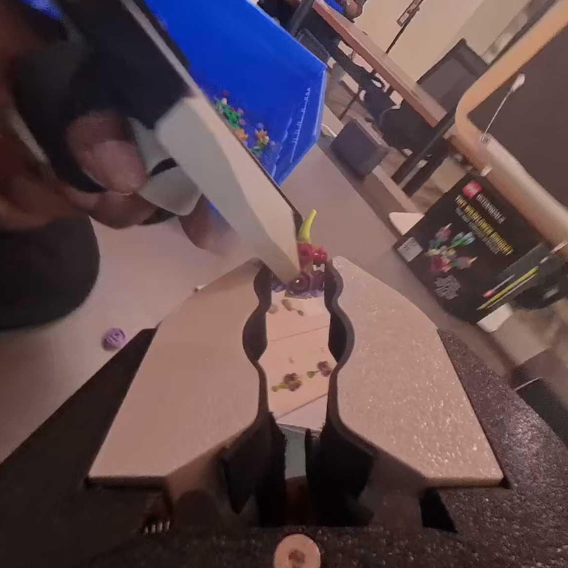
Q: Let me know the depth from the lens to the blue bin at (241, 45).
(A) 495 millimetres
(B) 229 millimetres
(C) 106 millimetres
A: A
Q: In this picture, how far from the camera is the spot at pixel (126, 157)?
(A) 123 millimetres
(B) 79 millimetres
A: A
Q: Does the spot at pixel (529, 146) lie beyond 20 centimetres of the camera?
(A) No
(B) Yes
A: B
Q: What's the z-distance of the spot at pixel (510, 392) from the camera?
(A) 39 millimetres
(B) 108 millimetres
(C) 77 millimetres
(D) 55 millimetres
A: C
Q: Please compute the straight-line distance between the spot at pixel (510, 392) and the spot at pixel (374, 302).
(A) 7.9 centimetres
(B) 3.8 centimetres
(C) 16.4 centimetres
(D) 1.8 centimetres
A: B
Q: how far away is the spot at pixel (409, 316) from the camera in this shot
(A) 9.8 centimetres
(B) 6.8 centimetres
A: A
